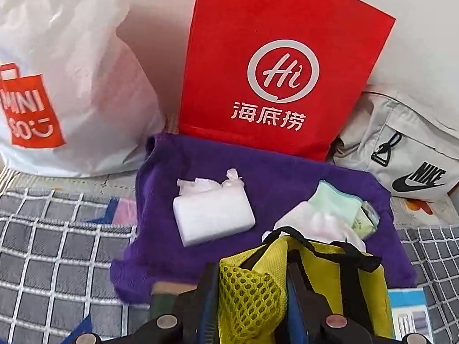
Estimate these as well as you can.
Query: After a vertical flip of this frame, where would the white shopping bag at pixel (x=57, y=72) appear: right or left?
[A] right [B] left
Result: B
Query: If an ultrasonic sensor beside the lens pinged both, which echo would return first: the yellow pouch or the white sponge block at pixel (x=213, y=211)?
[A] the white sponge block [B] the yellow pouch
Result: B
